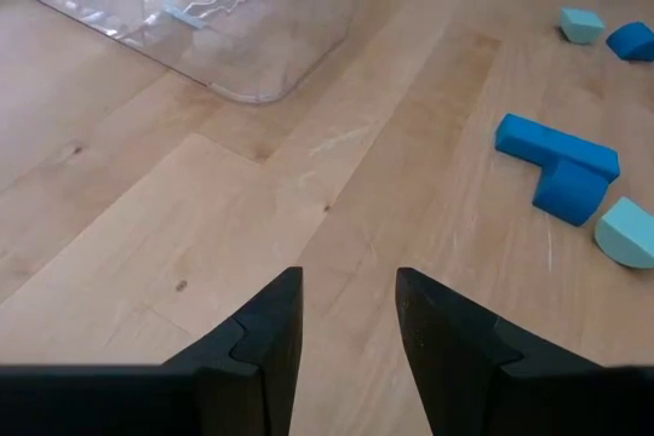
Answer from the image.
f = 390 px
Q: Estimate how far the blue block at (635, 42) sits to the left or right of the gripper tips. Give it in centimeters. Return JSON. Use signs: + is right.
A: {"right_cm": 28.3}
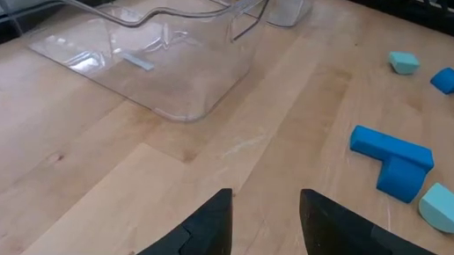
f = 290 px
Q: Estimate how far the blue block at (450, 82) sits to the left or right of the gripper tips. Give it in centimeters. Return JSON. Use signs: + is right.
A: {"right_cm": 27.2}
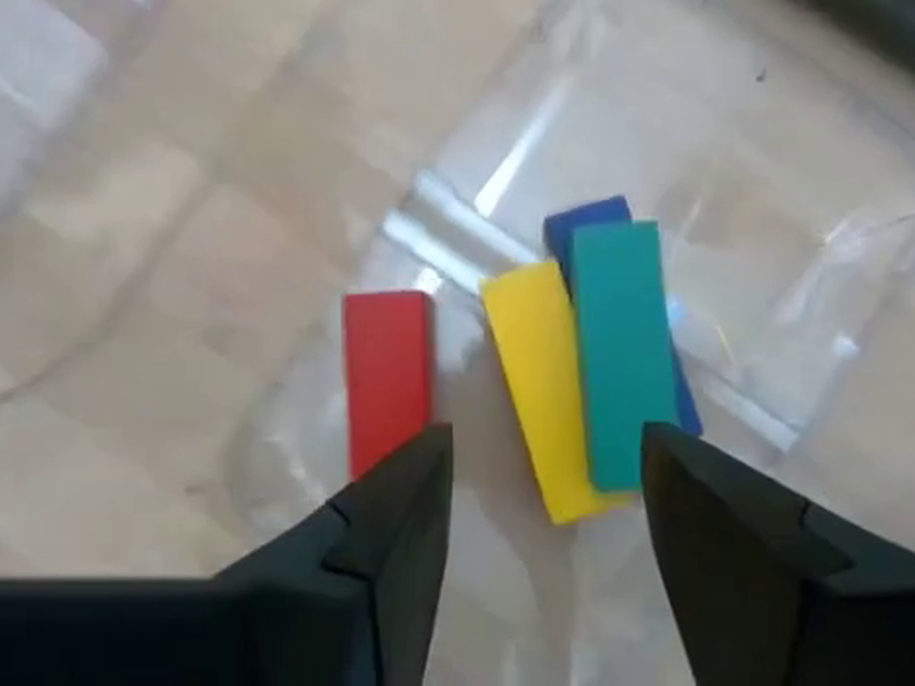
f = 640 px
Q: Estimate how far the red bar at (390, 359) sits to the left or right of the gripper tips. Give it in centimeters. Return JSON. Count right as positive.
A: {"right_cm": -4.0}
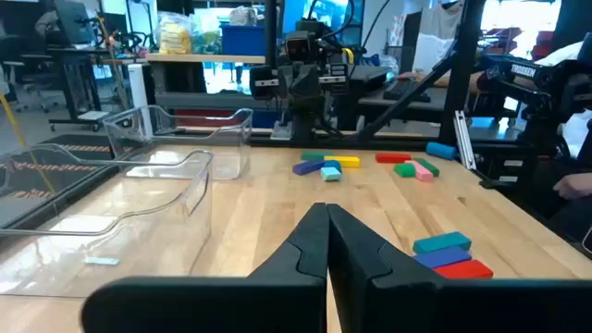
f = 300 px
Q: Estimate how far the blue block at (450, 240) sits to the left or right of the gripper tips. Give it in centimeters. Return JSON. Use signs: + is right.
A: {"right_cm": 18.2}
